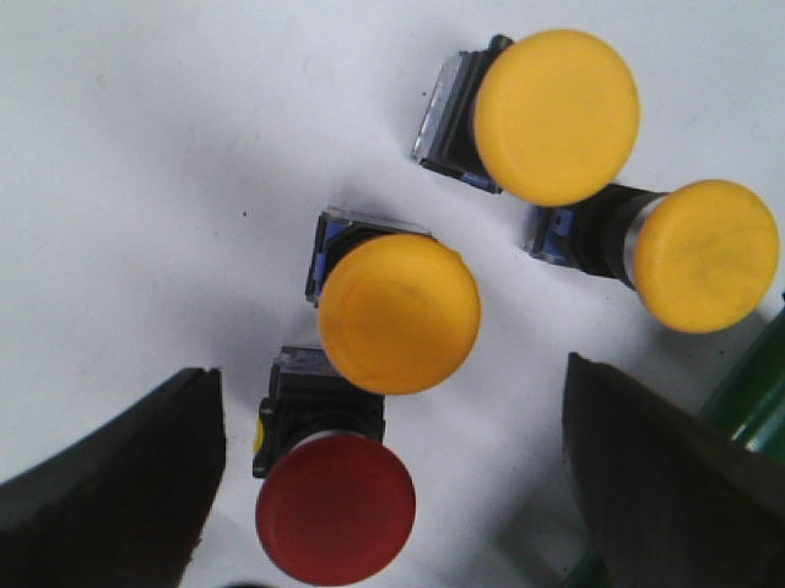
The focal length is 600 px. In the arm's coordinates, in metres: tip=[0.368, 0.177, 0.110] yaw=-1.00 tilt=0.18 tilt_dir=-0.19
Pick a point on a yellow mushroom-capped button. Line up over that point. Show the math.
Yellow mushroom-capped button: pixel (707, 250)
Going straight down, the gripper lands at: (375, 386)
Gap right in the image: about 0.081 m
Gap up in the image: about 0.032 m
Image right, in the arm's axes = (cos(yaw), sin(yaw)) = (cos(-1.00), sin(-1.00)) = (0.540, -0.841)
Image up, in the arm's axes = (-sin(yaw), cos(yaw)) = (0.841, 0.540)
Move = gap right * image right + gap up * image up = 0.081 * (0.540, -0.841) + 0.032 * (0.841, 0.540) = (0.071, -0.051) m
Target = tip + move = (0.368, 0.177) + (0.071, -0.051) = (0.439, 0.126) m
Distance to move = sqrt(0.071^2 + (-0.051)^2) = 0.087 m
Lined up before moving (within 0.02 m)? 0.087 >= 0.02, so no
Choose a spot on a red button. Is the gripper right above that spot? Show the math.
Red button: pixel (336, 501)
Going straight down, the gripper lands at: (375, 386)
Gap right in the image: about -0.008 m
Gap up in the image: about -0.028 m
Image right, in the arm's axes = (cos(yaw), sin(yaw)) = (cos(-1.00), sin(-1.00)) = (0.540, -0.841)
Image up, in the arm's axes = (-sin(yaw), cos(yaw)) = (0.841, 0.540)
Move = gap right * image right + gap up * image up = -0.008 * (0.540, -0.841) + (-0.028) * (0.841, 0.540) = (-0.028, -0.008) m
Target = tip + move = (0.368, 0.177) + (-0.028, -0.008) = (0.340, 0.169) m
Distance to move = sqrt((-0.028)^2 + (-0.008)^2) = 0.029 m
Lined up (within 0.02 m)? 0.029 >= 0.02, so no
